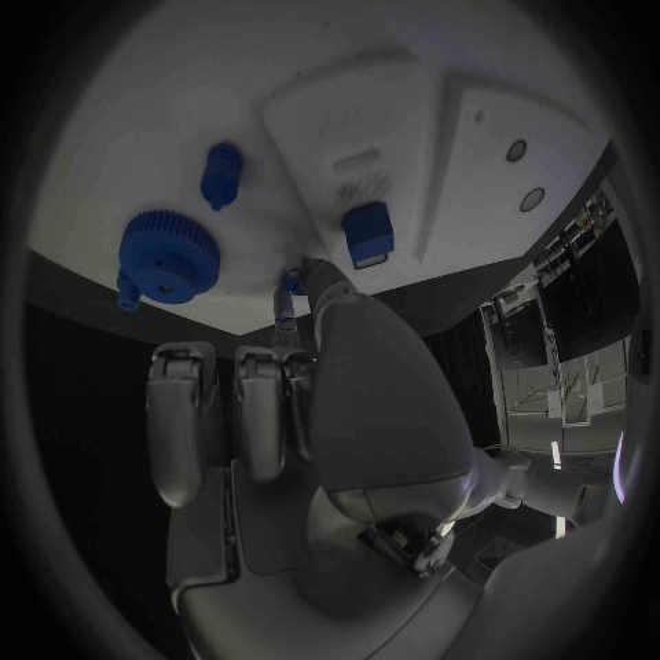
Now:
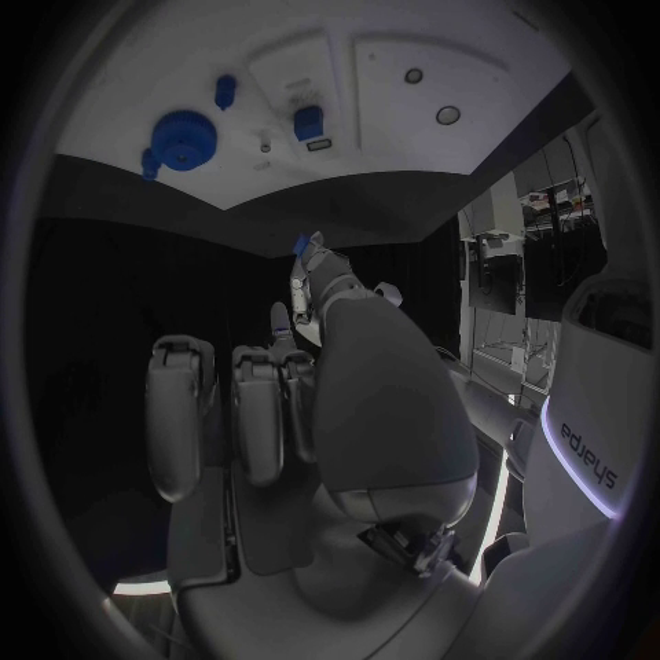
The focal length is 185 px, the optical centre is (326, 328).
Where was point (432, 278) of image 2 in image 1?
[458, 357]
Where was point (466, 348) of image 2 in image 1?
[501, 414]
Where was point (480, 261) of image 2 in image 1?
[502, 322]
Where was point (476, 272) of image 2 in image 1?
[500, 335]
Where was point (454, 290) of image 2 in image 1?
[482, 362]
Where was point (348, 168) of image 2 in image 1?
[398, 283]
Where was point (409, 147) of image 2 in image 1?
[476, 247]
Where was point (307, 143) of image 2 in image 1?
[355, 261]
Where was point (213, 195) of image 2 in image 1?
[225, 323]
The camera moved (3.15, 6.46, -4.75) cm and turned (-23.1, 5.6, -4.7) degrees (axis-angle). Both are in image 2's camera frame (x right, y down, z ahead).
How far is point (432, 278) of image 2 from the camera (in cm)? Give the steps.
Same point in image 1: (458, 357)
Lens distortion: too large to triangulate
Estimated depth ≈ 120.1 cm
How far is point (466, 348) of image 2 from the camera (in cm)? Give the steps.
Same point in image 1: (501, 414)
Lens distortion: too large to triangulate
Estimated depth ≈ 212.2 cm
